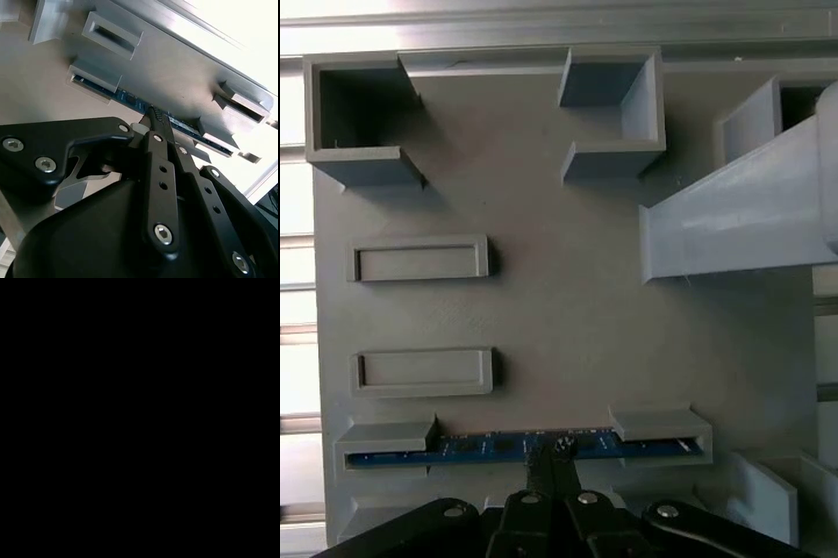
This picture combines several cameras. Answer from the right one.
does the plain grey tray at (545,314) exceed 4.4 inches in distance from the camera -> Yes
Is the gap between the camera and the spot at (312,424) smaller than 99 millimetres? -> No
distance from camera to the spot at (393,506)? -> It's about 18.9 centimetres away.
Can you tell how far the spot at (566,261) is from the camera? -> The camera is 19.9 centimetres from the spot at (566,261).
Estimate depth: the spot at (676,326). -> I'd say 20.5 centimetres.
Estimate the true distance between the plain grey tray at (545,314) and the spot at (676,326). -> Around 5.8 centimetres, point to point.
